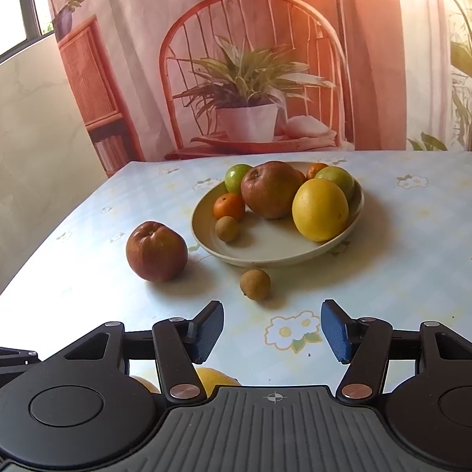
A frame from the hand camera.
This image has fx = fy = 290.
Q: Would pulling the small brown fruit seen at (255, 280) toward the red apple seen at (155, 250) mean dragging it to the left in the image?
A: yes
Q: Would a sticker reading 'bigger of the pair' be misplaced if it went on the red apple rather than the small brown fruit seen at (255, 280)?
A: no
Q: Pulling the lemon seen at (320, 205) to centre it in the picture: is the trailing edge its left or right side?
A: right
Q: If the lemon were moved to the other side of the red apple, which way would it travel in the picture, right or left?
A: left
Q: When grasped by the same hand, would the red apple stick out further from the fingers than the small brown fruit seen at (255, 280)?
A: yes
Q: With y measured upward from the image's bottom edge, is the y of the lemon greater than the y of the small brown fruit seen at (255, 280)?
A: yes
